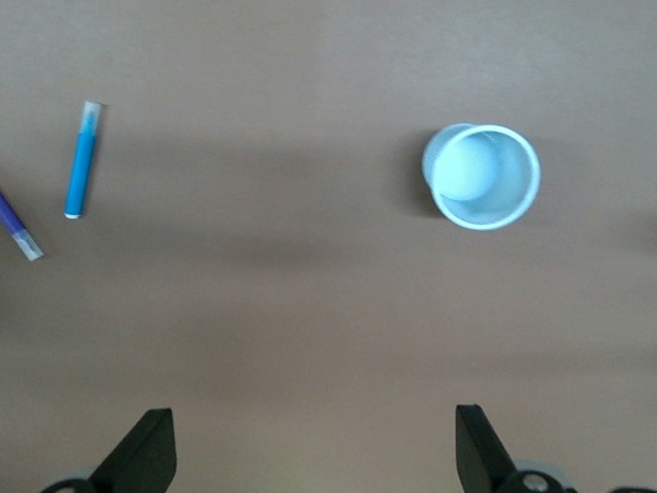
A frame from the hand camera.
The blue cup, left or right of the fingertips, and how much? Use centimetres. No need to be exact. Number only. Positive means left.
-15
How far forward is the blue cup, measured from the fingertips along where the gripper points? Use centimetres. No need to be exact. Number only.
34
